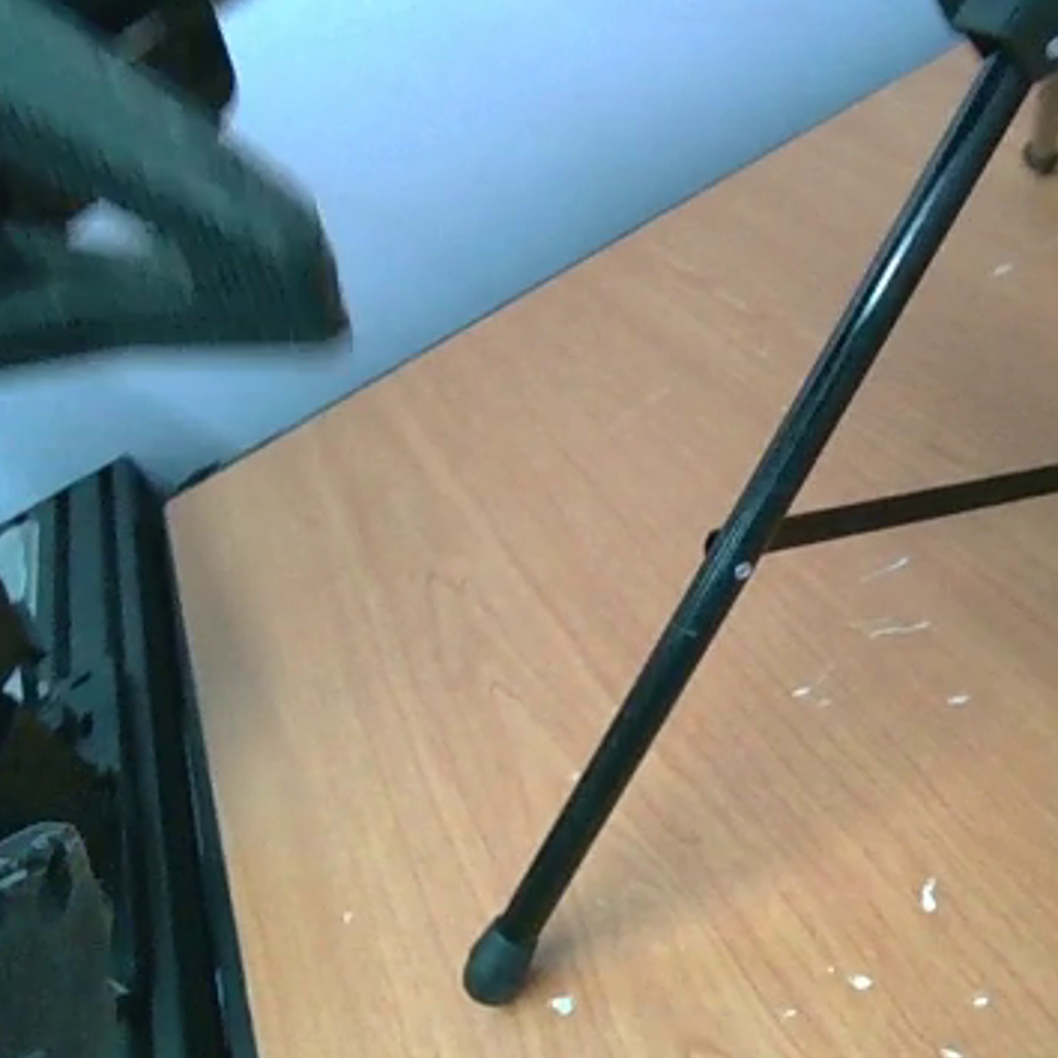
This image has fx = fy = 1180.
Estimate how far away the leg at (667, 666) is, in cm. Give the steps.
True span ≈ 29.8 cm
Endpoints: (478, 1000), (1009, 65)
Span in the image = √((1009 − 478)² + (1000 − 65)²) = 1075 px
Depth = focal length × true span / span in the image = 1180 × 29.8 / 1075 = 32.7 cm
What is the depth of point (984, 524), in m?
0.430
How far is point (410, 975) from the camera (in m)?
0.376
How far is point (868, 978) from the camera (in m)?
0.323
